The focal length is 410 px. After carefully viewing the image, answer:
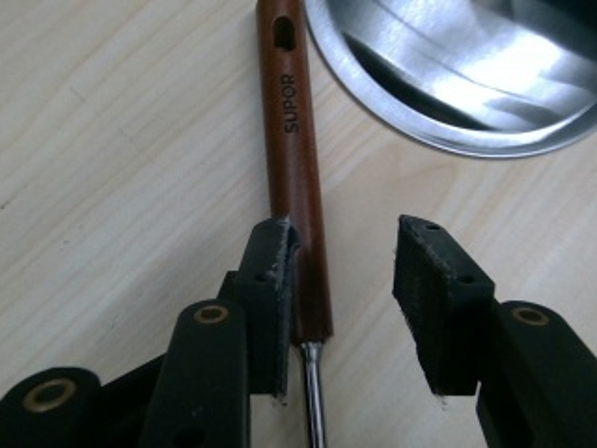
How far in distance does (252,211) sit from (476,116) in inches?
3.75

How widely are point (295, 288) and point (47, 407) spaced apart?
0.286ft

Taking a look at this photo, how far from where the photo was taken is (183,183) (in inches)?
5.96

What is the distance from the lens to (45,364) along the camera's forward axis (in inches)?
5.54

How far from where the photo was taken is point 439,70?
6.27 inches

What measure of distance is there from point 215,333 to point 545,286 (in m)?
0.135

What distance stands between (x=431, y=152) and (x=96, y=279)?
0.437 feet

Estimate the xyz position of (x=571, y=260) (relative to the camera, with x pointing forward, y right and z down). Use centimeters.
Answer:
(15.1, 10.5, 1.4)

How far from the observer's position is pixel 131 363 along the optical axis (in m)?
0.141

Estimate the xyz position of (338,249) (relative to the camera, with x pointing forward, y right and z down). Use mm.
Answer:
(151, 15, 9)

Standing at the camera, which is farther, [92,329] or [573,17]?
[573,17]

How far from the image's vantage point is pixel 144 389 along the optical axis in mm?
67

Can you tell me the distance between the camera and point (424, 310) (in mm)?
82

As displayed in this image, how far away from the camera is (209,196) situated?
0.151 meters

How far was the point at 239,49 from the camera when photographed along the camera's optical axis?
16.1cm
